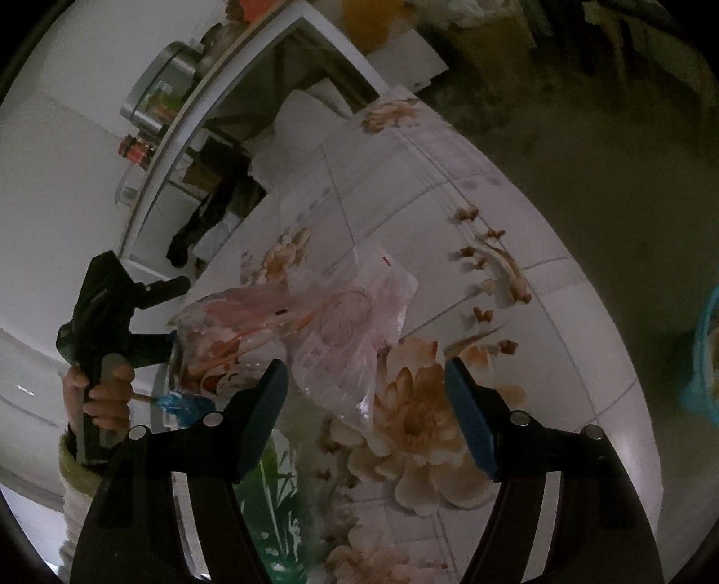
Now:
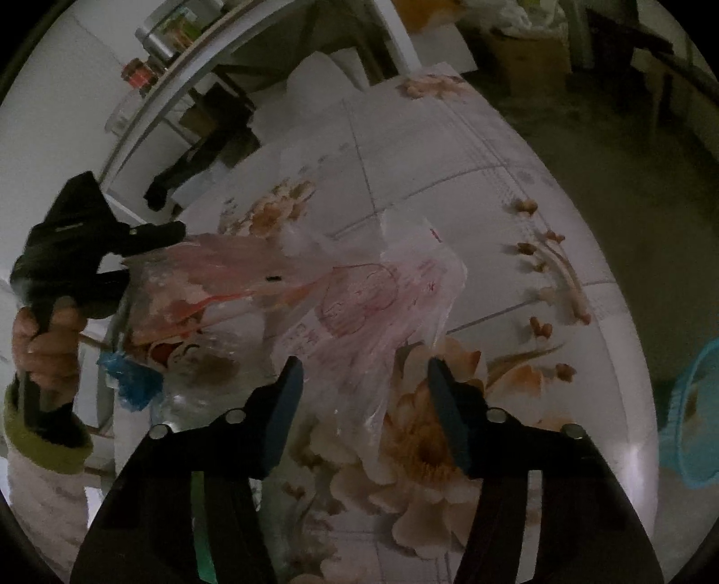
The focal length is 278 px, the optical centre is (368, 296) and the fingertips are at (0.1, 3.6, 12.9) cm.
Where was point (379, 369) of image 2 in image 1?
[365, 367]
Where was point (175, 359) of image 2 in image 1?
[222, 386]
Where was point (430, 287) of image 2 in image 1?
[389, 301]
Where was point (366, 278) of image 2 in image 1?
[347, 301]
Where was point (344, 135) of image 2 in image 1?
[325, 180]
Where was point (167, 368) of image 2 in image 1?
[217, 394]
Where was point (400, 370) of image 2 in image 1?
[384, 366]
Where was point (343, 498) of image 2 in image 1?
[357, 473]
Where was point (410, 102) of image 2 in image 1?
[371, 137]
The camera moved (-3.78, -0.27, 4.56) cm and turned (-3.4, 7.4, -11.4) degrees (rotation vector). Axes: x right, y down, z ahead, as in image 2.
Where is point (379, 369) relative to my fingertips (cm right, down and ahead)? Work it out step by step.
Match in image 1: (365, 367)
Lens distortion: small
With the camera's turn undone = (365, 367) rotated by (3.4, -7.4, 11.4) degrees = (317, 345)
Parallax in x = 317 - 379 = -62 px
Pixels from centre = 317 - 368 = -51 px
Depth = (focal length × move right - pixels from centre × move ahead) / parallax = (278 × (-3.78) - (-51) × 4.56) / (-62) = (-1050.84 - (-232.56)) / (-62) = -818.28 / (-62) = 13.2 cm
Right of the camera = (x - centre x) × depth / focal length = (379 - 368) × 13.2 / 278 = 0.5 cm
Down from the camera = (y - centre y) × depth / focal length = (369 - 296) × 13.2 / 278 = 3.5 cm
From the fingertips = (right, down, depth) - fingertips = (0.5, 3.5, 13.2) - (0.1, 3.6, 12.9) = (0.4, -0.1, 0.3) cm
If I closed now, would that point be between the fingertips? yes
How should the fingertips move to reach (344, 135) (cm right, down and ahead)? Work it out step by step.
Match in image 1: (325, 180)
Lens distortion: large, but it mostly cancels out here
With the camera's turn undone = (325, 180) rotated by (3.4, -7.4, 11.4) degrees = (313, 147)
Parallax in x = 313 - 344 = -31 px
Pixels from centre = 313 - 368 = -55 px
Depth = (focal length × move right - pixels from centre × move ahead) / parallax = (278 × (-3.78) - (-55) × 4.56) / (-31) = (-1050.84 - (-250.8)) / (-31) = -800.04 / (-31) = 25.8 cm
Right of the camera ≈ -2.5 cm
Down from the camera ≈ -17.1 cm
From the fingertips = (right, down, depth) - fingertips = (-2.5, -17.1, 25.8) - (0.1, 3.6, 12.9) = (-2.6, -20.7, 12.9) cm
If I closed now, would that point be between the fingertips? no
